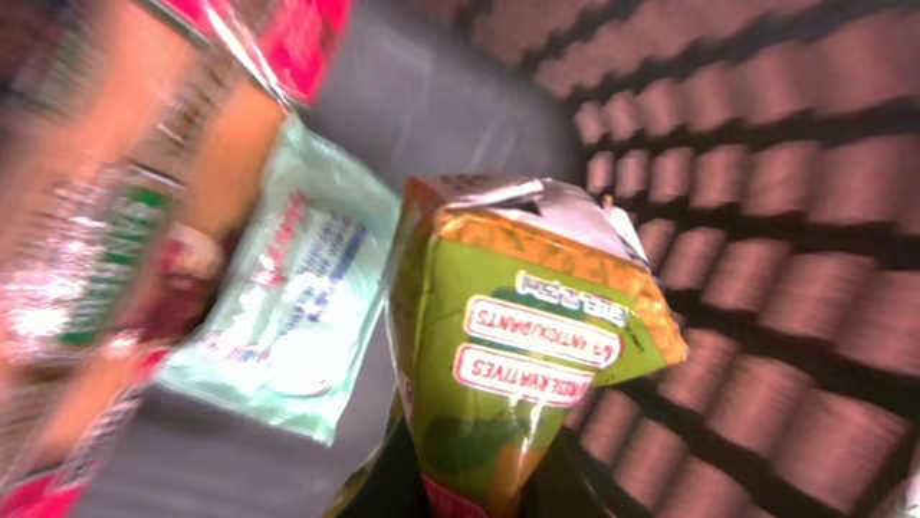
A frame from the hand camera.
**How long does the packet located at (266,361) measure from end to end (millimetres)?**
133 mm

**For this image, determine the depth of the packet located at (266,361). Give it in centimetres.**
21.5 cm

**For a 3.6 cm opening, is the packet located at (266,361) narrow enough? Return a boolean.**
false

